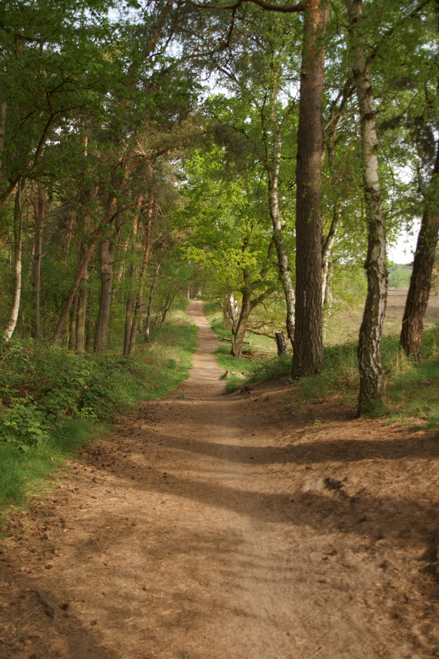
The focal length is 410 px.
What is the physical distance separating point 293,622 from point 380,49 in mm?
7189

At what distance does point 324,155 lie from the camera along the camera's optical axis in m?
14.9

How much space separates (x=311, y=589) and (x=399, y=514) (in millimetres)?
1139

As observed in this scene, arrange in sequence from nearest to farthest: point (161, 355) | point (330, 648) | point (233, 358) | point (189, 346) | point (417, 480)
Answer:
point (330, 648) → point (417, 480) → point (161, 355) → point (233, 358) → point (189, 346)

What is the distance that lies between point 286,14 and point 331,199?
8.24 m

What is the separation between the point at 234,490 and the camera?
5.43 m

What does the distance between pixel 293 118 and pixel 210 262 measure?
9059mm

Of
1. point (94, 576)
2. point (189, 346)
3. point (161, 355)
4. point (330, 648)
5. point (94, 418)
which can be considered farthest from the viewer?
point (189, 346)

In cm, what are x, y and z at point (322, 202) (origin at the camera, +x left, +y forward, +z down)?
(-202, 813, -250)

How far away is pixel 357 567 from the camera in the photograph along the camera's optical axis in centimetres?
343

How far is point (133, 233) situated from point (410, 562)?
63.7 ft

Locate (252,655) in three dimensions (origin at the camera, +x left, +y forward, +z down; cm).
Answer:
(-21, 264, 208)

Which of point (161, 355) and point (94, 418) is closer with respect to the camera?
point (94, 418)

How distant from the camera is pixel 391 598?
3002mm

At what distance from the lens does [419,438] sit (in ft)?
16.9

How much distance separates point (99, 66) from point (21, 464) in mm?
5474

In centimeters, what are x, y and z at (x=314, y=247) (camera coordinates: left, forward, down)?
(-239, 1044, -207)

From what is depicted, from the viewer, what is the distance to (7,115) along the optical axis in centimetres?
907

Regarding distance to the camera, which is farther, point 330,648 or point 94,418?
point 94,418

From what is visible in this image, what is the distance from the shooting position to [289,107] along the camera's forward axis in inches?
598

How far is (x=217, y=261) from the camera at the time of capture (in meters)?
22.8

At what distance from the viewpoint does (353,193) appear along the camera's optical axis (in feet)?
23.2
